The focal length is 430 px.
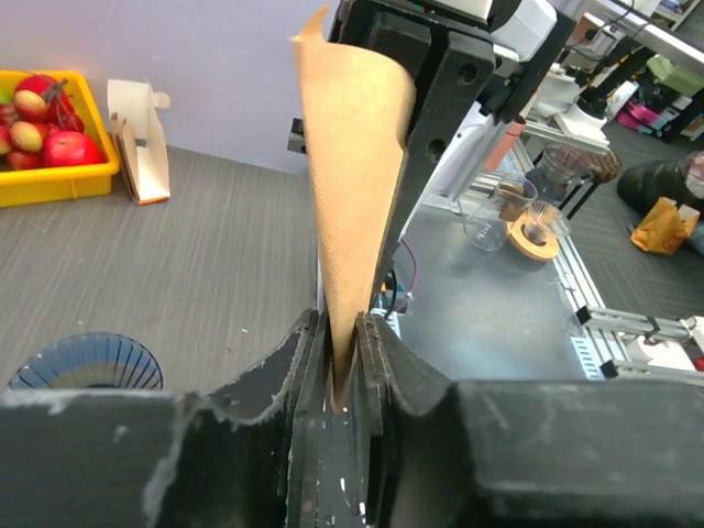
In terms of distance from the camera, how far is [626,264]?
2542 mm

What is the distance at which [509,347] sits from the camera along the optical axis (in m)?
0.707

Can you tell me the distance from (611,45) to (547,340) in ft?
2.000

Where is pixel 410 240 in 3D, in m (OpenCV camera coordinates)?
(0.107, -0.048, 0.800)

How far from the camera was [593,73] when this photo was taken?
1218 millimetres

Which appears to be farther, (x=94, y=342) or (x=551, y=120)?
(x=551, y=120)

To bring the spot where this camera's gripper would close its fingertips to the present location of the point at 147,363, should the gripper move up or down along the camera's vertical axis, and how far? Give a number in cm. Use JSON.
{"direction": "down", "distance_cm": 5.4}

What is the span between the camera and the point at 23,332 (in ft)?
1.587

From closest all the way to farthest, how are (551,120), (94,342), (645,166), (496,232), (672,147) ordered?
(94,342)
(496,232)
(551,120)
(645,166)
(672,147)

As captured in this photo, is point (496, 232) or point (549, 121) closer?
point (496, 232)

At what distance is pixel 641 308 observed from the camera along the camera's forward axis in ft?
7.546

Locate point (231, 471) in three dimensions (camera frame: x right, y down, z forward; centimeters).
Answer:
(-1.0, 1.7, 3.6)

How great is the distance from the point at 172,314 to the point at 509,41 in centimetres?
49.8

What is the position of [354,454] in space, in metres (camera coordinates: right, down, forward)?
(0.002, 0.226, 0.515)

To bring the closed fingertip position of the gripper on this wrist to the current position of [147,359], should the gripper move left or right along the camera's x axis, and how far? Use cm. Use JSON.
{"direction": "left", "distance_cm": 14.9}

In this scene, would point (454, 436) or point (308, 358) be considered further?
point (308, 358)

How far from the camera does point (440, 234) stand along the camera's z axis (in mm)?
838

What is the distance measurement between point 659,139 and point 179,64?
15.783ft

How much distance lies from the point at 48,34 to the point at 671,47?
1.104 m

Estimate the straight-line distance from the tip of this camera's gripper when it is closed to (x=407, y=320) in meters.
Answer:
0.537

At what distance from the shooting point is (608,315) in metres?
0.804

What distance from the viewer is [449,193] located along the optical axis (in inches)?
36.51

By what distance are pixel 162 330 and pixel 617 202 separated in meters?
3.344

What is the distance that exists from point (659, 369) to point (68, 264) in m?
0.950

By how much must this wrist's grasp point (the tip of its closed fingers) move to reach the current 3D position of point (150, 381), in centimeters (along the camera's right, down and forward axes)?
(-14.7, 6.7, 16.9)

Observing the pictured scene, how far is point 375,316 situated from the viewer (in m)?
0.135

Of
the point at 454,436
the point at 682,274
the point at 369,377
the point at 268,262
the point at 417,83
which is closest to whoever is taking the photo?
the point at 454,436
